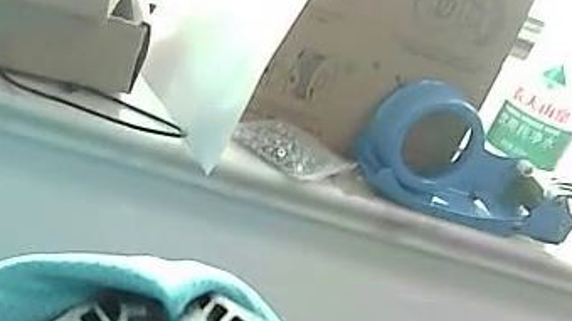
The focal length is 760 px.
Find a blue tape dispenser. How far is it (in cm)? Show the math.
Pixel: (488, 192)
Edge pixels: (381, 104), (508, 235)
Span in pixels = √((508 - 381)² + (235 - 104)²) = 182 px
Physical span ≈ 13.4 cm
Distance from the camera = focal length × physical span / span in pixels = 760 × 13.4 / 182 = 56.0 cm
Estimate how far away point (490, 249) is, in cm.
56.2
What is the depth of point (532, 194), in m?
0.566
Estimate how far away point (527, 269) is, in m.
0.569
